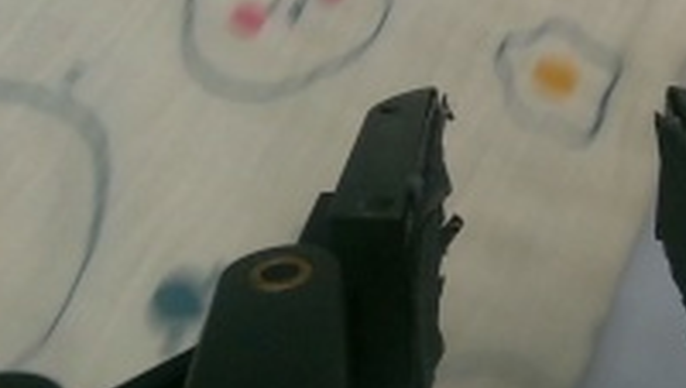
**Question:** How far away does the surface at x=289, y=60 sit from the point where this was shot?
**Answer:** approximately 17.0 centimeters

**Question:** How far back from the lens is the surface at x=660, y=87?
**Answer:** approximately 15.5 centimeters

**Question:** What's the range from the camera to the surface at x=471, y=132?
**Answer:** approximately 15.8 centimeters

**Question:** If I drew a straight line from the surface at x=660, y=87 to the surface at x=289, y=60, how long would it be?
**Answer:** approximately 8.3 centimeters

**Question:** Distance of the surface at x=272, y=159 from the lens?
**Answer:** approximately 16.0 centimeters

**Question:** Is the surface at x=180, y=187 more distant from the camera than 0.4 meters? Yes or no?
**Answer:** no

